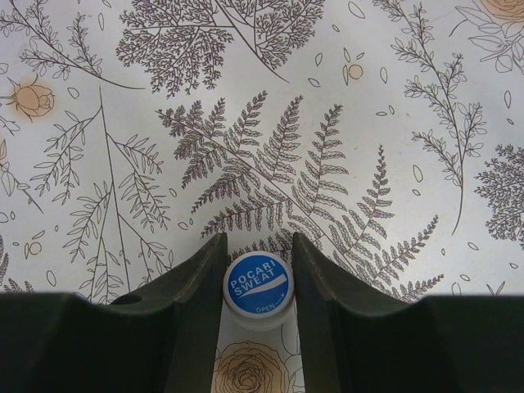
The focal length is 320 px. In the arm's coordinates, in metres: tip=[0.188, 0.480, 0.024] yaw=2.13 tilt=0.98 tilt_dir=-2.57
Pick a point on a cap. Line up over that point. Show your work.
Cap: pixel (259, 286)
Where the gripper would land: (259, 241)
Error right in the image ≈ 0.001 m
Error up in the image ≈ -0.017 m
Image right, in the arm's axes = (cos(yaw), sin(yaw)) = (cos(2.13), sin(2.13)) = (-0.531, 0.848)
Image up, in the arm's axes = (-sin(yaw), cos(yaw)) = (-0.848, -0.531)
Move = error right × image right + error up × image up = 0.001 × (-0.531, 0.848) + (-0.017) × (-0.848, -0.531) = (0.014, 0.010) m
Goal = tip + move = (0.188, 0.480) + (0.014, 0.010) = (0.202, 0.490) m
Length of the move = √(0.014² + 0.010²) = 0.017 m
Lined up before moving (within 0.02 m)? 0.017 < 0.02, so yes
